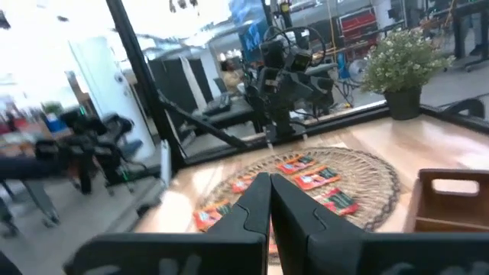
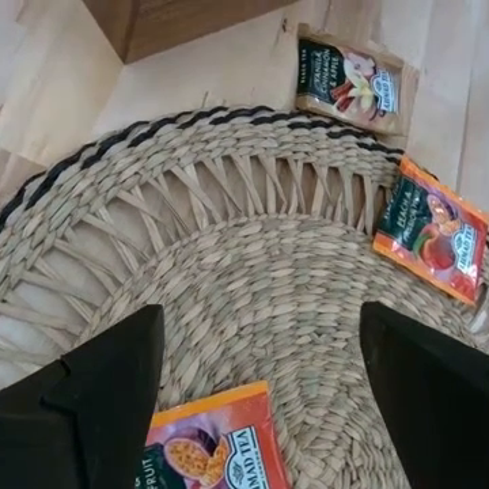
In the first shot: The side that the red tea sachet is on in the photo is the right.
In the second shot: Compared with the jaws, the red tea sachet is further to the right in the image.
